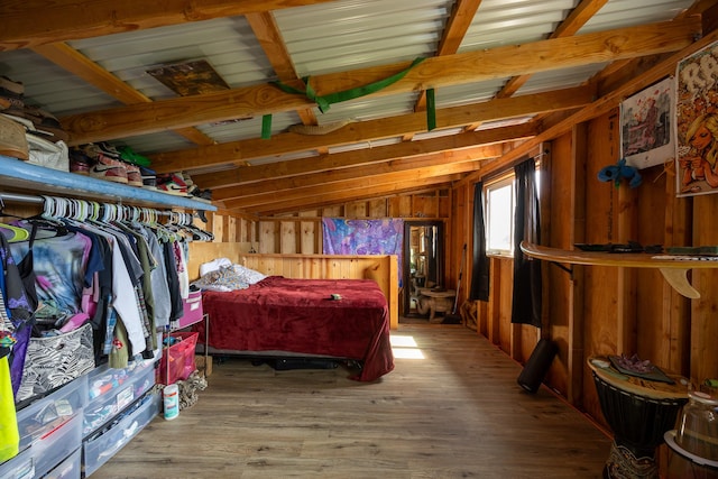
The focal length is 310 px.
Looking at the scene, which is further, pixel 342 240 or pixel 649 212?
pixel 342 240

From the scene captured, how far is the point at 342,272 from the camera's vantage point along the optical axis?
5.15 metres

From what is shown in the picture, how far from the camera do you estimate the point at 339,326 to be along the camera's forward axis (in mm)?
2990

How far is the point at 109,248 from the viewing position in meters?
1.65

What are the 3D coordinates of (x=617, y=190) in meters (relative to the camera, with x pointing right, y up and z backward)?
(1.80, 0.34, -2.14)

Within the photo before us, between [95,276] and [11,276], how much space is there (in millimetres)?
403

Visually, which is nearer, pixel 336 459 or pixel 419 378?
pixel 336 459

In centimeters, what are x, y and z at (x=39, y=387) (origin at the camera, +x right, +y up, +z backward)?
(-143, -67, -139)

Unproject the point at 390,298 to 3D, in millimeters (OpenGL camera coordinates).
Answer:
(503, -935, -4852)

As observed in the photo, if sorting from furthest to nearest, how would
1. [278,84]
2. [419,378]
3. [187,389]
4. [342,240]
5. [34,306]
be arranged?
[342,240]
[419,378]
[187,389]
[278,84]
[34,306]

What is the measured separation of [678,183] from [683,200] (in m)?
0.12

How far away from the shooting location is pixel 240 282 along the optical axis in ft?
11.9

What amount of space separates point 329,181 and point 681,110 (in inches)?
124

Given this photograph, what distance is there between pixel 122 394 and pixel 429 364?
8.86 ft

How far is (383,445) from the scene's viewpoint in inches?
79.4

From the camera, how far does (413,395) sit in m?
2.68

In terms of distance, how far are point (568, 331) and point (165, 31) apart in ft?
11.1

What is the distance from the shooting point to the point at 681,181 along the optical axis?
1.61 metres

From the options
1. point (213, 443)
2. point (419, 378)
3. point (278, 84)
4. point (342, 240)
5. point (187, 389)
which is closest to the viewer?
point (278, 84)

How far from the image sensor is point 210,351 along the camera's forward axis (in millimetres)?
3129

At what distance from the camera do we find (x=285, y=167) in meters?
3.33

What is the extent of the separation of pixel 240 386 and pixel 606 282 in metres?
3.12

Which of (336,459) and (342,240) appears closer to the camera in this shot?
(336,459)
